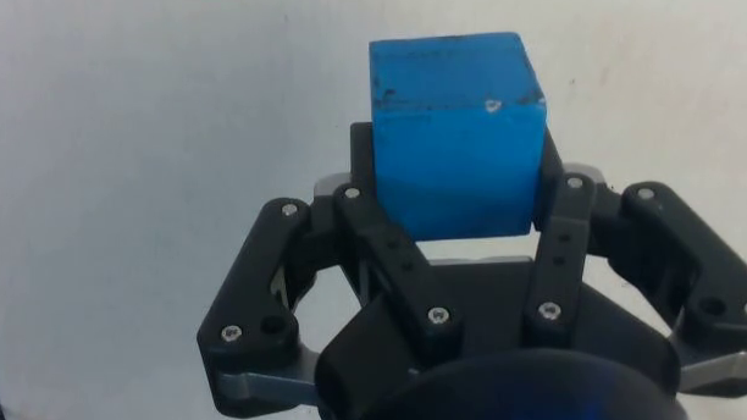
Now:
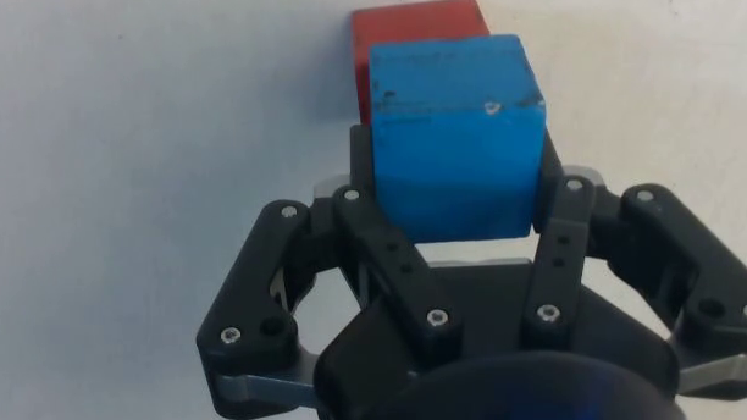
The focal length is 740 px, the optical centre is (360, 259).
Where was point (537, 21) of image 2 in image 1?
out of view
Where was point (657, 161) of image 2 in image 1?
out of view
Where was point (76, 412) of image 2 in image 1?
[83, 186]
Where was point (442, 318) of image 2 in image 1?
moved
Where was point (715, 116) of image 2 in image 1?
out of view
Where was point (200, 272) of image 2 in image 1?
[210, 13]
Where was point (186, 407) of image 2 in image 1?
[192, 185]
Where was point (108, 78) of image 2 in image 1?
out of view
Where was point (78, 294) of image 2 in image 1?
[89, 37]
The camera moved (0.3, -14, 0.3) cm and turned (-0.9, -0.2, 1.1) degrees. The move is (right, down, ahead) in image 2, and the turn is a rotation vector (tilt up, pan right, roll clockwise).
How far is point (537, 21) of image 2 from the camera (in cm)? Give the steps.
Same point in image 1: out of view, so can't triangulate
Estimated depth ≈ 30.6 cm
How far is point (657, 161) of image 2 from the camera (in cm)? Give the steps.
Same point in image 1: out of view, so can't triangulate
Estimated depth ≈ 35.0 cm
